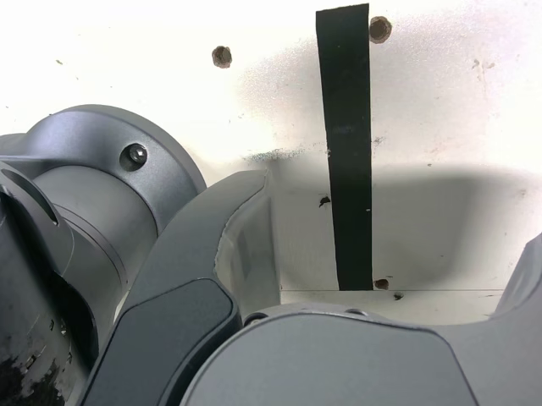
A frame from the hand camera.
depth of the spot at (174, 74)
Options: 5.8 in | 3.6 in
Answer: 5.8 in
Report the depth value at the spot at (189, 111).
Options: 6.1 in | 11.1 in
Answer: 6.1 in
What's the camera depth reading for the spot at (370, 216)?
Options: 6.8 in | 4.3 in
Answer: 6.8 in
Depth to the spot at (451, 283), please.
Options: 15.9 in | 23.2 in | 10.8 in | 7.4 in
Answer: 7.4 in
How far is it from the spot at (146, 96) over to the spot at (189, 111)?
Options: 7.7 in | 1.8 in | 0.8 in | 3.7 in
Answer: 0.8 in
Between the spot at (174, 74) and the spot at (451, 283), what's the distance?
Options: 7.3 in | 15.2 in
Answer: 7.3 in
is the spot at (320, 208) more distant from the lens than the spot at (122, 244)
Options: No | Yes
Answer: Yes
Please estimate how far the spot at (320, 208) lies from the spot at (370, 216).
Options: 1.0 in | 2.2 in
Answer: 1.0 in
